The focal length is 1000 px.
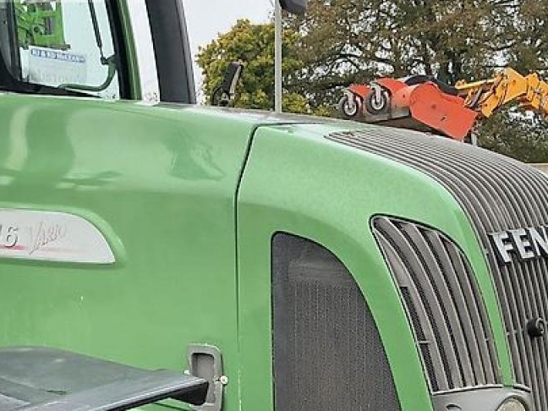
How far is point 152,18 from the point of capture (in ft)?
10.2

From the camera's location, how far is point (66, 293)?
220 cm

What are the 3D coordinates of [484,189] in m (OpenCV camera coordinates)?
(0.44, -0.03, 2.09)

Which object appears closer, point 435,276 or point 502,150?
point 435,276

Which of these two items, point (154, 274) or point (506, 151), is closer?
point (154, 274)

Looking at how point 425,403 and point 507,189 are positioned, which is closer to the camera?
point 425,403

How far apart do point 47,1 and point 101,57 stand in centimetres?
23

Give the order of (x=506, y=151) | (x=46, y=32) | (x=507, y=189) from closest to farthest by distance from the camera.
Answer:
1. (x=507, y=189)
2. (x=46, y=32)
3. (x=506, y=151)

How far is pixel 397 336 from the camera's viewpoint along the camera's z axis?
1.83 m

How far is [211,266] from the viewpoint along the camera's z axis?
2.05 metres

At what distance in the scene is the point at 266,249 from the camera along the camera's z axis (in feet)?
6.52

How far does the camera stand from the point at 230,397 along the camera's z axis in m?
2.05

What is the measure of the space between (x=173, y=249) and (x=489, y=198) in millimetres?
665

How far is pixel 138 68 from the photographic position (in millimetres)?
2995

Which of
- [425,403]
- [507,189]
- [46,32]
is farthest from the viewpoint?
[46,32]

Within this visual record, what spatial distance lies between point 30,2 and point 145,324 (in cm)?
103

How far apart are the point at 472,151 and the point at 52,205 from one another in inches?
38.6

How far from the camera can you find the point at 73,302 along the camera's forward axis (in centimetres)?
219

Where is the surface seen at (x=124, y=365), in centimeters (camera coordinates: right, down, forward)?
(-26, 28, 174)

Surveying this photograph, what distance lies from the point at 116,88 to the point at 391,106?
12165 millimetres

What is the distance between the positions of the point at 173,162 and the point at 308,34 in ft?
101

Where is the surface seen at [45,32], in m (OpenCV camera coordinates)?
(-0.61, -0.46, 2.72)

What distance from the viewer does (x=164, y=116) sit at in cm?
217
